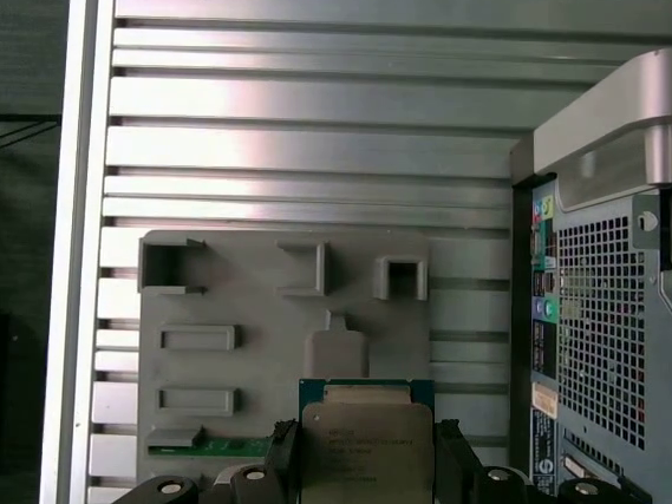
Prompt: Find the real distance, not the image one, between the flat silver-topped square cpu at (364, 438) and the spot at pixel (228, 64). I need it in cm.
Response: ~31.7 centimeters

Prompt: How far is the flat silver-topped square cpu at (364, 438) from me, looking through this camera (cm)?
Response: ~15.0 centimeters

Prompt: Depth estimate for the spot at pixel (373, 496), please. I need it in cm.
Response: ~14.9 centimeters

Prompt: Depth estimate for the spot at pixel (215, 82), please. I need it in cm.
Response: ~36.9 centimeters

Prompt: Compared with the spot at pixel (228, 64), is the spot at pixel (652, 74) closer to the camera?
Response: Yes

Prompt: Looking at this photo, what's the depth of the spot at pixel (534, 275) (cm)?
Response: ~33.6 centimeters

